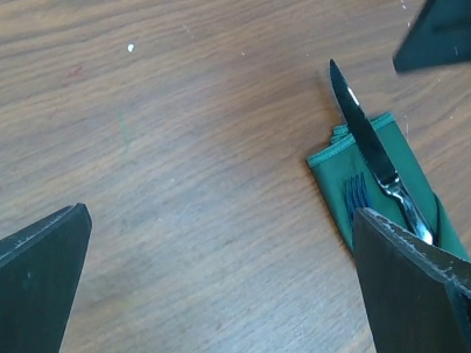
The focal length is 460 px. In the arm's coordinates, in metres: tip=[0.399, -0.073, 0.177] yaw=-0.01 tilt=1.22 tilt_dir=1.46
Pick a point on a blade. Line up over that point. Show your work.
Blade: pixel (367, 140)
Going straight down, the gripper lands at: (157, 266)
Gap right in the image ≈ 0.156 m
Gap up in the image ≈ 0.101 m
Image right, in the arm's axes = (cos(yaw), sin(yaw)) = (cos(-0.01), sin(-0.01)) = (1.000, -0.010)
Image up, in the arm's axes = (-sin(yaw), cos(yaw)) = (0.010, 1.000)
Move = gap right × image right + gap up × image up = 0.156 × (1.000, -0.010) + 0.101 × (0.010, 1.000) = (0.157, 0.099) m
Goal = tip + move = (0.399, -0.073) + (0.157, 0.099) = (0.556, 0.026) m
Distance to move = √(0.157² + 0.099²) = 0.186 m
Lined up to begin with (within 0.02 m)? 0.186 ≥ 0.02, so no
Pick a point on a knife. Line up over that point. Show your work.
Knife: pixel (382, 169)
Going straight down, the gripper lands at: (157, 266)
Gap right in the image ≈ 0.169 m
Gap up in the image ≈ 0.078 m
Image right, in the arm's axes = (cos(yaw), sin(yaw)) = (cos(-0.01), sin(-0.01)) = (1.000, -0.010)
Image up, in the arm's axes = (-sin(yaw), cos(yaw)) = (0.010, 1.000)
Move = gap right × image right + gap up × image up = 0.169 × (1.000, -0.010) + 0.078 × (0.010, 1.000) = (0.170, 0.076) m
Goal = tip + move = (0.399, -0.073) + (0.170, 0.076) = (0.569, 0.003) m
Distance to move = √(0.170² + 0.076²) = 0.186 m
Lined up to begin with (within 0.02 m)? 0.186 ≥ 0.02, so no
